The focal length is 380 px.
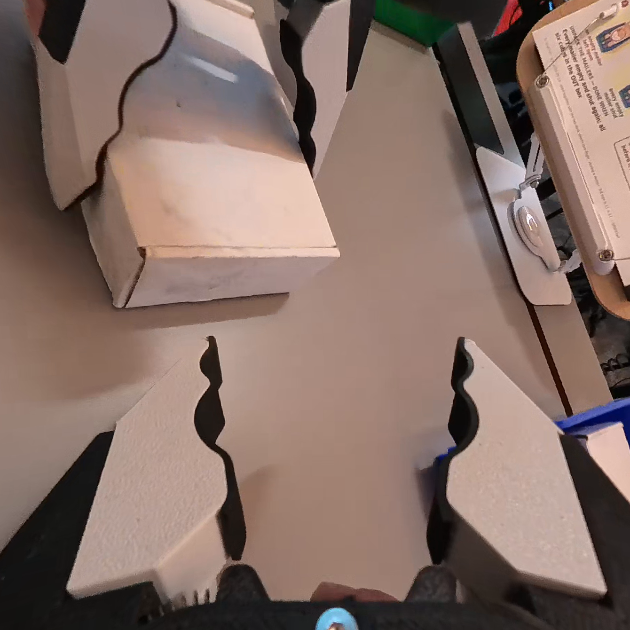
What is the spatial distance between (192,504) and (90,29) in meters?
0.15

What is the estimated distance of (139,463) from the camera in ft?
0.25

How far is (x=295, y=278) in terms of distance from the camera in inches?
9.11

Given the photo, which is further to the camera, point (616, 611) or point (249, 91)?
point (249, 91)

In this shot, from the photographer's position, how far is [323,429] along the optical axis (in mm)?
234

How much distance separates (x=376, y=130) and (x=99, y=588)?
0.42 meters

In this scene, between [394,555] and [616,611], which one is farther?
[394,555]

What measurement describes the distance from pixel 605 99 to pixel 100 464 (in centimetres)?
52.0

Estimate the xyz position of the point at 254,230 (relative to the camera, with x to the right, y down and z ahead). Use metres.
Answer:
(-0.028, -0.038, 0.193)

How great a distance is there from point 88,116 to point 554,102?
43.0 centimetres

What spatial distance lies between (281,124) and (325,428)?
180mm

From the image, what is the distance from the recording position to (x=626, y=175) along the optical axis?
378 mm

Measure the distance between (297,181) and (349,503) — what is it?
0.19 m

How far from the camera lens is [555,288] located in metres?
0.53

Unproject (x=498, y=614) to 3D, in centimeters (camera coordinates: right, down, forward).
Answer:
(2.5, 4.2, 4.5)

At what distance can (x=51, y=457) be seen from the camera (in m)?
0.16

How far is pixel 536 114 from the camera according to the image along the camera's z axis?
425 mm

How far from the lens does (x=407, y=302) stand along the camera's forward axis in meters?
0.33

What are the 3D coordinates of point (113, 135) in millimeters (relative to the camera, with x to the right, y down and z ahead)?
(-77, -66, 164)

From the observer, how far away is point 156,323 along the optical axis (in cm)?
20.4
